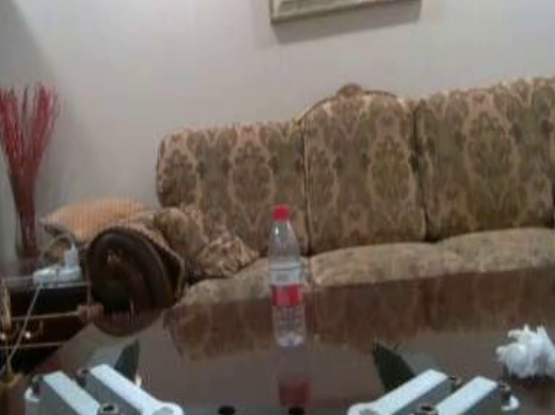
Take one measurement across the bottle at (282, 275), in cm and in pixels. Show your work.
Physical size ≈ 6.7 cm
Edges: (269, 276), (304, 274)
Size in the image = sqrt((304 - 269)^2 + (276 - 274)^2) = 35 px
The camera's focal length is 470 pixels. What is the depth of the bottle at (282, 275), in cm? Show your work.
Distance = focal length * physical size / size in the image = 470 * 6.7 / 35 = 90.0 cm
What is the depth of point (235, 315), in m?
1.13
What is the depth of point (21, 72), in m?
2.75
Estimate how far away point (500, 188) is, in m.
2.02
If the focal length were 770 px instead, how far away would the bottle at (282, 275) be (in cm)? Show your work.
Distance = focal length * physical size / size in the image = 770 * 6.7 / 35 = 147.4 cm
